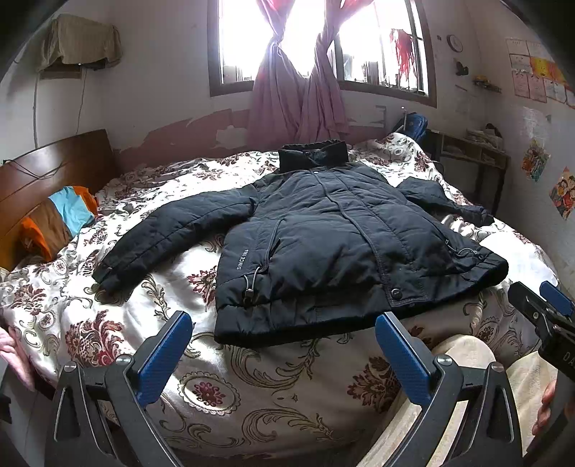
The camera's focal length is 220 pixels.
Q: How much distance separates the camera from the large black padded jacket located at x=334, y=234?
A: 314 mm.
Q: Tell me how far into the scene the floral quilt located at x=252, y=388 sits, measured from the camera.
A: 211 mm.
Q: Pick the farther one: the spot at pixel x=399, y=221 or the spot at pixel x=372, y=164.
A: The spot at pixel x=372, y=164.
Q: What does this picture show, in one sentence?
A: It shows a bedroom where a dark padded jacket lies spread out on a bed with a floral cover, with blue-tipped gripper fingers in the foreground.
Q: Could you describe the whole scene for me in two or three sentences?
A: A black padded jacket is spread out with its sleeves apart on a bed covered in a pale, floral-patterned quilt. Behind the bed, mauve curtains hang in front of a bright window, and there is a desk or shelf with things on it to the right. Dark gripper fingers with blue tips reach in from the bottom and right edges of the picture.
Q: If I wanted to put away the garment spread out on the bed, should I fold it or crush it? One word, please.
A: Fold
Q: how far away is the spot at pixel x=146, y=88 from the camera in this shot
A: 1044 mm.
